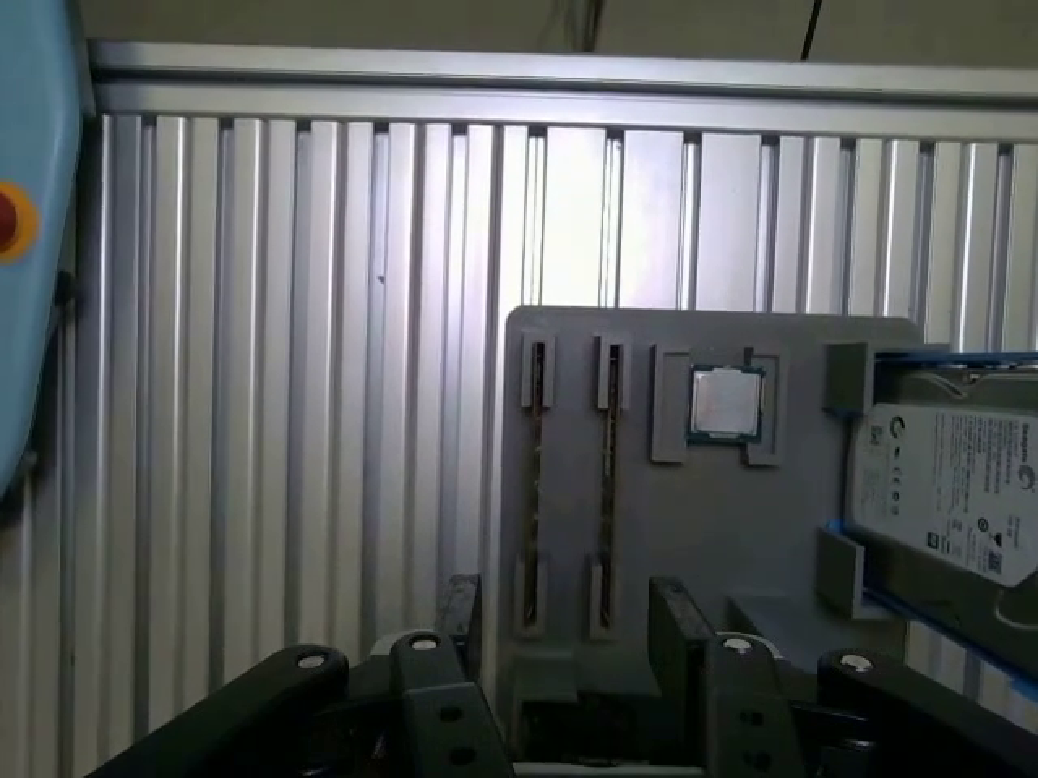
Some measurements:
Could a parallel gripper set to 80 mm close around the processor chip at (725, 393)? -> yes
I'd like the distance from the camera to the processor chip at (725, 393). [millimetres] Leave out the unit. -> 306
